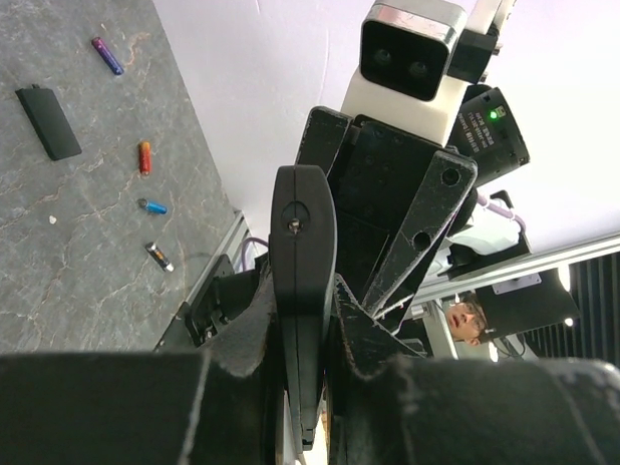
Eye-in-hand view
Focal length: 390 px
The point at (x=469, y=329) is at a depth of 1.044 m.
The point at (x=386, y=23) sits 0.171 m from the camera.
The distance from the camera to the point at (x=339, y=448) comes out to 0.077 m.
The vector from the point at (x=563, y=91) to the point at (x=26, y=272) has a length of 0.881 m.
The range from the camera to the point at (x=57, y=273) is 0.288 m.
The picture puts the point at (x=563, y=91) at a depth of 0.742 m.
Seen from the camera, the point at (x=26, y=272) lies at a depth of 0.261 m.
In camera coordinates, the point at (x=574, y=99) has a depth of 0.747 m.
